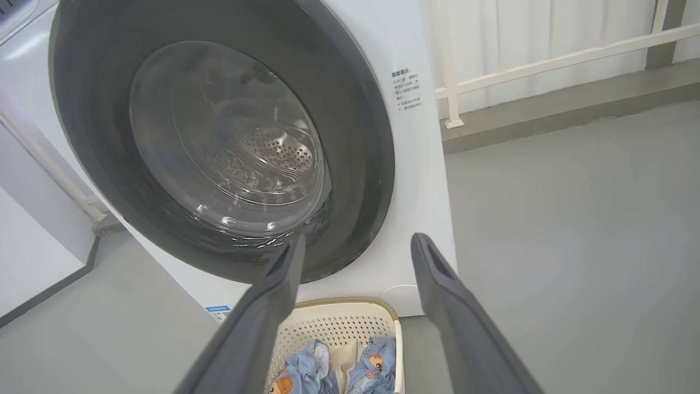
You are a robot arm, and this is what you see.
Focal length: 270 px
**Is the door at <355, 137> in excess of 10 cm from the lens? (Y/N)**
Y

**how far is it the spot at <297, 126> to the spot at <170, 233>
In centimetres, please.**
~30.2 cm

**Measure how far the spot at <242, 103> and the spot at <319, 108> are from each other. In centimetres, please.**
Around 13.4 cm.

